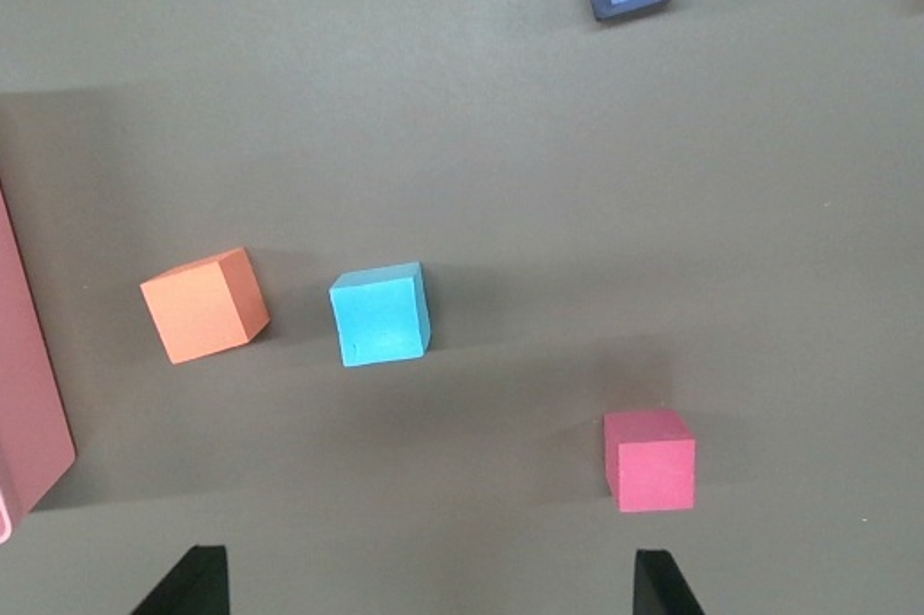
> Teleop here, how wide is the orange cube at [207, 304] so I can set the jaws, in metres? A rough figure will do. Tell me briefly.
The orange cube at [207, 304] has a width of 0.08 m.
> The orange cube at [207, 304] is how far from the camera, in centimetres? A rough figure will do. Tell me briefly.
The orange cube at [207, 304] has a depth from the camera of 49 cm.
